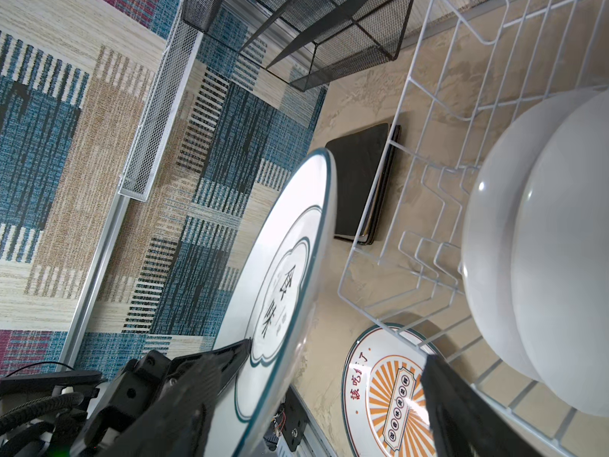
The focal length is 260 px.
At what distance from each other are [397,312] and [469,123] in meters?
0.28

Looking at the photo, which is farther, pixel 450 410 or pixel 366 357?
pixel 366 357

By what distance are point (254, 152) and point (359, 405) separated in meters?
0.63

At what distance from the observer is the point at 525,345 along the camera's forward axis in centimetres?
14.3

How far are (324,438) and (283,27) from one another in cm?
85.5

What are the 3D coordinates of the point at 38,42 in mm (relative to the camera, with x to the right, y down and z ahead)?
(-507, -334, 523)

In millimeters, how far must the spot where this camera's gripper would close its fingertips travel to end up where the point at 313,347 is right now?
471

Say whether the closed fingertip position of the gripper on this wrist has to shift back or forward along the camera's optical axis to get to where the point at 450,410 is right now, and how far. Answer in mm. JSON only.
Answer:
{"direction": "back", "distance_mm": 22}

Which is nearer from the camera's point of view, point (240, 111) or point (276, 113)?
point (240, 111)

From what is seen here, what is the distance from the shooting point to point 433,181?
387mm

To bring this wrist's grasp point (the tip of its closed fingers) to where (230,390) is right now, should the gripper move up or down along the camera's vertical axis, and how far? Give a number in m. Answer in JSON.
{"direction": "down", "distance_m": 0.062}

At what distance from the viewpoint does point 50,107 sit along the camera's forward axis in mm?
550

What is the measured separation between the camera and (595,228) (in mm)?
128

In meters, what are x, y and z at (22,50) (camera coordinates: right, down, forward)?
(-0.529, -0.314, 0.517)

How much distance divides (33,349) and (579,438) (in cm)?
94.1

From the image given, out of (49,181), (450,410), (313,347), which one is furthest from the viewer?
(49,181)

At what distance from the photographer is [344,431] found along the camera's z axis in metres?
0.42

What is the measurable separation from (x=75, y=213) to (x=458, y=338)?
77.2 cm

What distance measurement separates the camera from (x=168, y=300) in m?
0.73

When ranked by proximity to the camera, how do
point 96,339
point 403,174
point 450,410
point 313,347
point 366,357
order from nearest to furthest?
point 450,410
point 366,357
point 403,174
point 313,347
point 96,339

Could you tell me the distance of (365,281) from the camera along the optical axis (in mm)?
456

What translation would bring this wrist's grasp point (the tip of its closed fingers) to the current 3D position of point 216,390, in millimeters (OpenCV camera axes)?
(-37, 7, 3)

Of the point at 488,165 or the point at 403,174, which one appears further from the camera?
the point at 403,174

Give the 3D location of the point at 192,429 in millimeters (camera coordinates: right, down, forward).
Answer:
(-35, 59, 84)

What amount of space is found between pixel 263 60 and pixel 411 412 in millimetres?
808

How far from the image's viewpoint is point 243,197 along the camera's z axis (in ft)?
2.54

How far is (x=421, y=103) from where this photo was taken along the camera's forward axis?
1.456 ft
